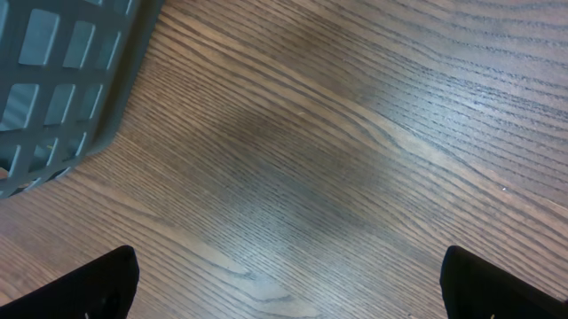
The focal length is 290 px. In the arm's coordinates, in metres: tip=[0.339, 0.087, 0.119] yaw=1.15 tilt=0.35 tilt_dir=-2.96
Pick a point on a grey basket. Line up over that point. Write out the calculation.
Grey basket: at (56, 122)
Spot straight below the gripper: (317, 177)
Offset right in the picture: about -0.153 m
Offset up in the picture: about 0.041 m
Picture right, in the arm's axes = (cos(yaw), sin(yaw)) = (cos(1.15), sin(1.15)) = (0.408, 0.913)
Picture up, in the arm's axes = (-sin(yaw), cos(yaw)) = (-0.913, 0.408)
Move = offset right * picture right + offset up * picture up = -0.153 * (0.408, 0.913) + 0.041 * (-0.913, 0.408) = (-0.100, -0.123) m
Target = tip + move = (0.339, 0.087) + (-0.100, -0.123) = (0.239, -0.036) m
Length of the move = sqrt((-0.100)^2 + (-0.123)^2) = 0.159 m
Lined up already (within 0.02 m)? 0.159 >= 0.02, so no
